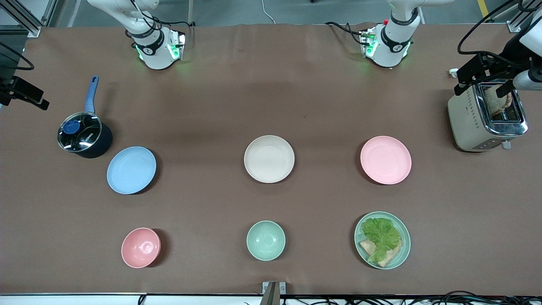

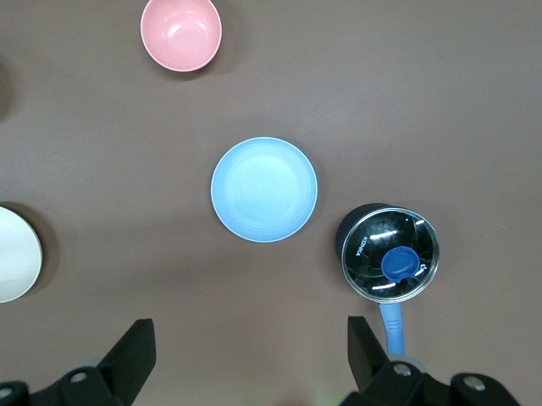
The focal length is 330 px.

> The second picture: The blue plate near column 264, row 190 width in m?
0.201
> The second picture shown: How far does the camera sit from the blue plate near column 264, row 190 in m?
0.630
